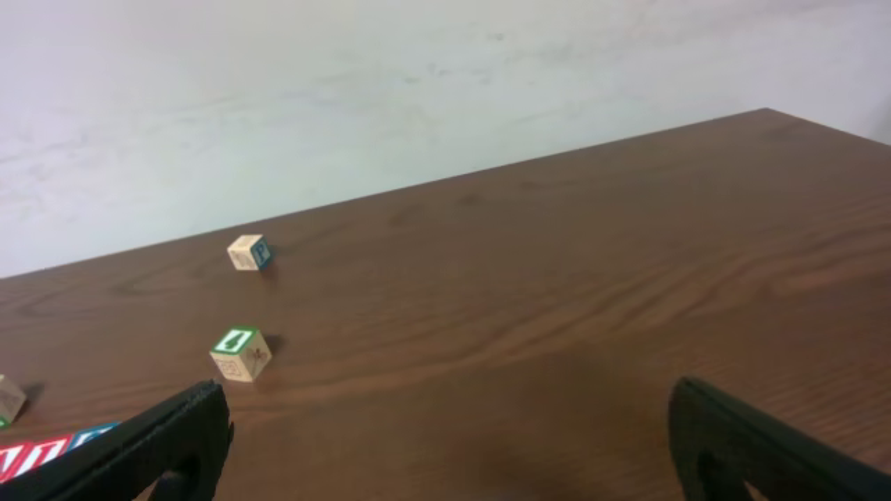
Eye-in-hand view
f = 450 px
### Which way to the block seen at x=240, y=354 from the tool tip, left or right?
Left.

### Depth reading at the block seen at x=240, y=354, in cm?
34.5 cm.

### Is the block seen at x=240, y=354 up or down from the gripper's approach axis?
Down.

